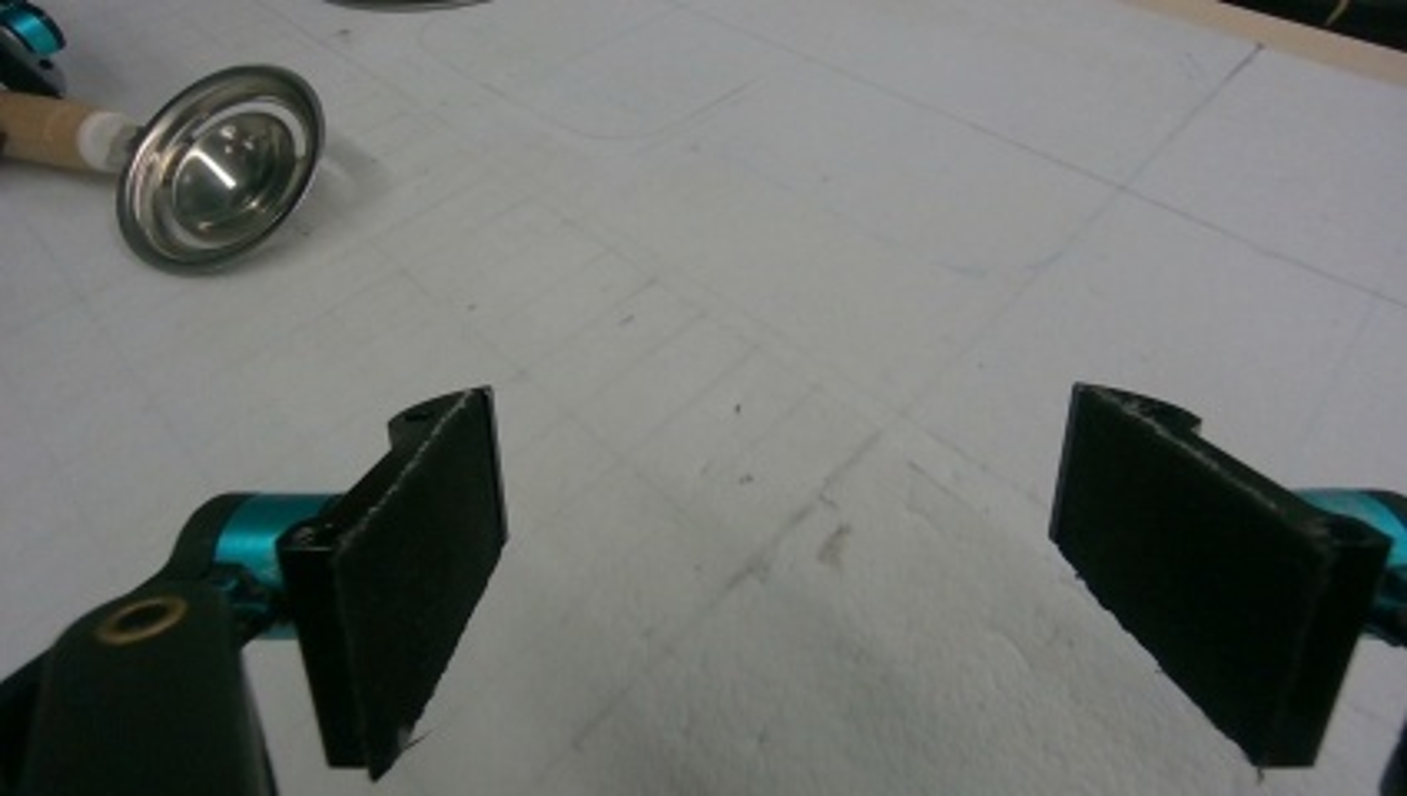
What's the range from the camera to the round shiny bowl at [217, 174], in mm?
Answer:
226 millimetres.
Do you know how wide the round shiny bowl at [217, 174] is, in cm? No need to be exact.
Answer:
7 centimetres.
